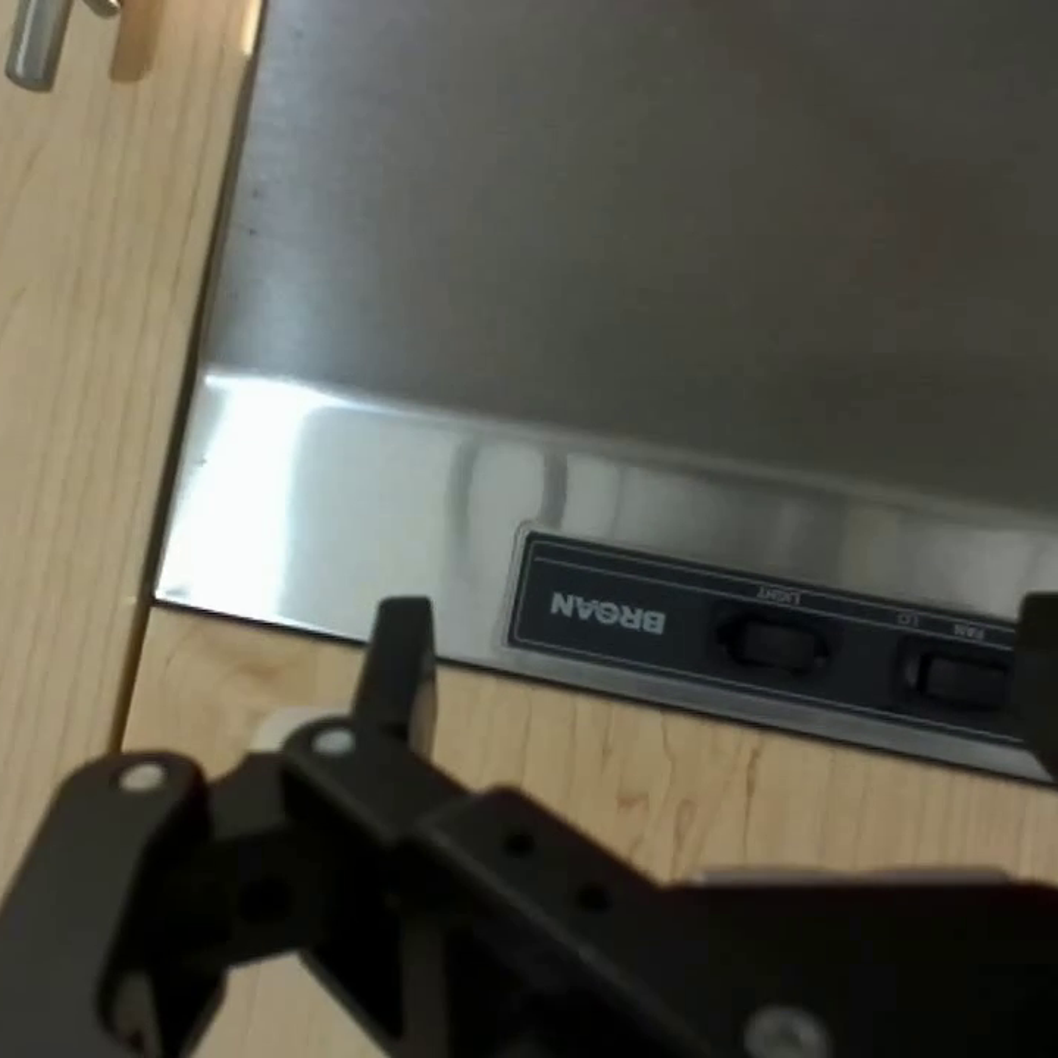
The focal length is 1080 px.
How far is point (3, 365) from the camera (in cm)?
30.0
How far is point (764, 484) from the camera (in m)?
0.272
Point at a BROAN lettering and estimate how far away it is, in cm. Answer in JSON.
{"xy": [575, 607], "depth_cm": 27.5}
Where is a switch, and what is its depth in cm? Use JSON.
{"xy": [764, 644], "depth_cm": 26.6}
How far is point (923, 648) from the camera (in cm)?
26.5
